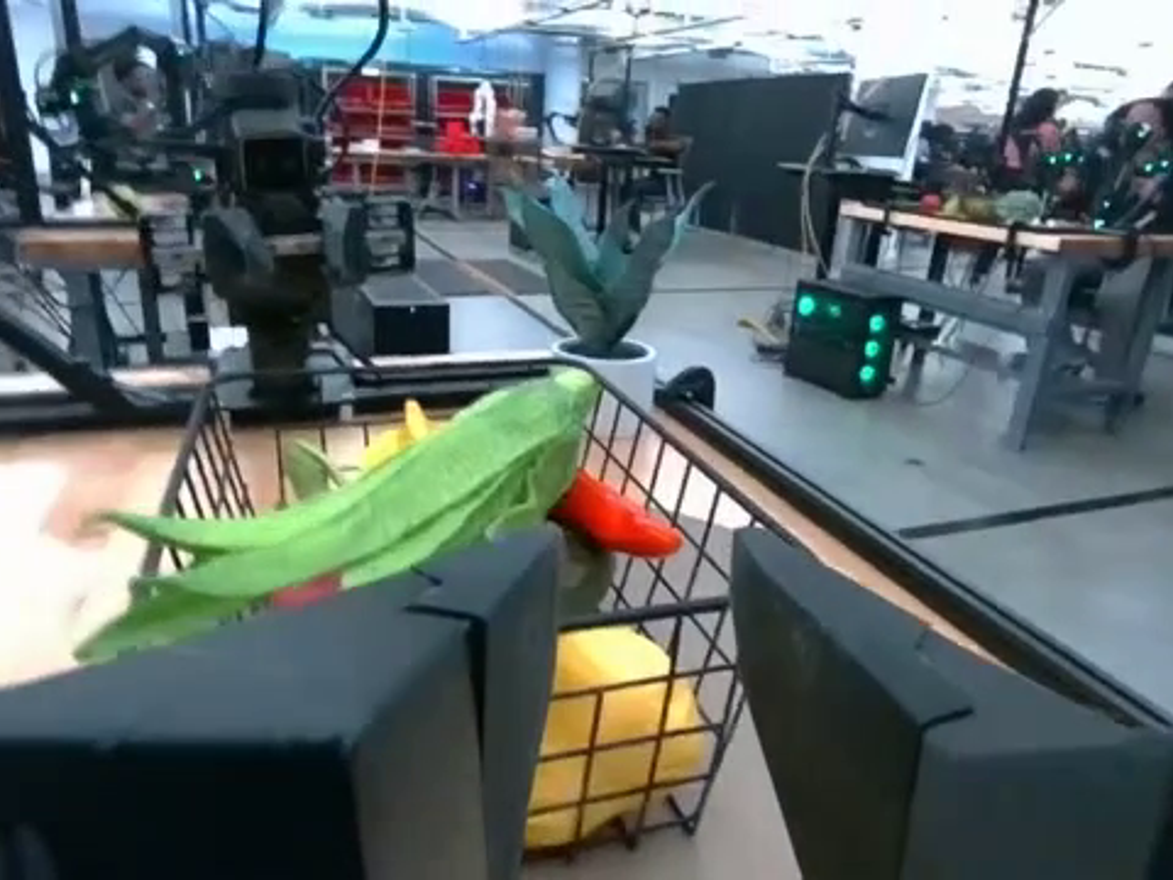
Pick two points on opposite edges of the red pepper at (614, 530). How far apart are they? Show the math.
True span ≈ 3.1 cm
Opposite edges: (602, 551), (634, 499)
Apparent span = √((634 − 602)² + (551 − 499)²) = 61 px
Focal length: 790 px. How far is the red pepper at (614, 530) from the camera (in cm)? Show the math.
Depth = focal length × true span / apparent span = 790 × 3.1 / 61 = 40.1 cm
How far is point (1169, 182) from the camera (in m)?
4.32
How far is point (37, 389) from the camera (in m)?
0.77
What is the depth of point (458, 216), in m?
5.74
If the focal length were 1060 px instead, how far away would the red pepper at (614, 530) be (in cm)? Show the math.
Depth = focal length × true span / apparent span = 1060 × 3.1 / 61 = 53.9 cm
